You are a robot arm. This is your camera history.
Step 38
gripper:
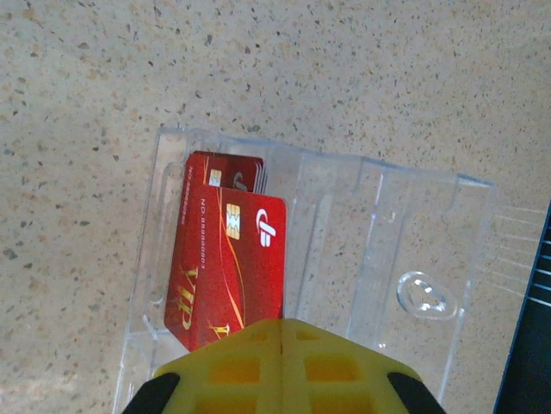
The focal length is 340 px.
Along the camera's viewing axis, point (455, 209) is 0.289 meters out.
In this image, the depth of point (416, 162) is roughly 0.253 meters.
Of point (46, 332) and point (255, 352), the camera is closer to point (255, 352).
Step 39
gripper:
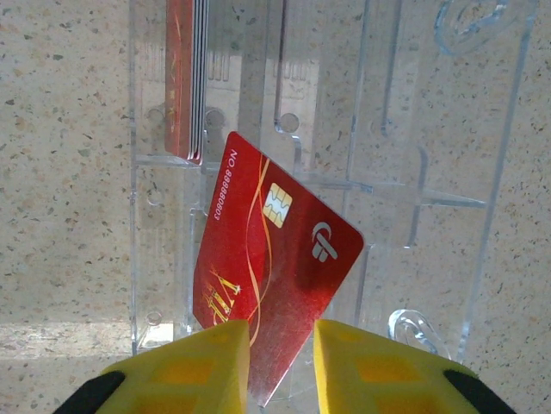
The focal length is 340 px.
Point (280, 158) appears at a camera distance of 0.170 meters.
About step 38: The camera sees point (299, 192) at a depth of 0.201 meters.
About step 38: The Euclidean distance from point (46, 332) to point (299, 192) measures 0.141 meters.
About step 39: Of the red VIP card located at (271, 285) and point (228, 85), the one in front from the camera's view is the red VIP card located at (271, 285).
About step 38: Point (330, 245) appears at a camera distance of 0.221 meters.
